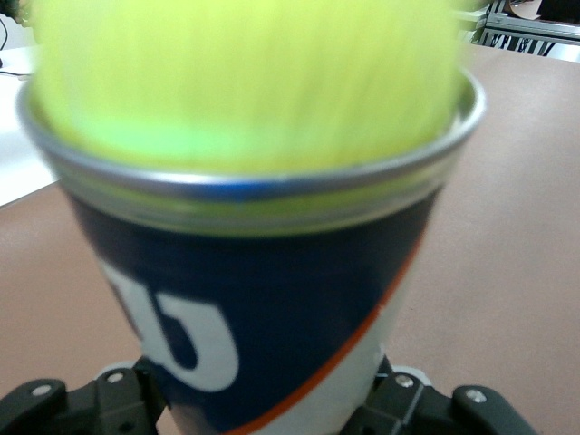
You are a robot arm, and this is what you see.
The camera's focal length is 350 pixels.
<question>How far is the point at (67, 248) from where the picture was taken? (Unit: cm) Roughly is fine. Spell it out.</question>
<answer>Thirty-one centimetres.</answer>
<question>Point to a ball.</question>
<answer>(246, 82)</answer>
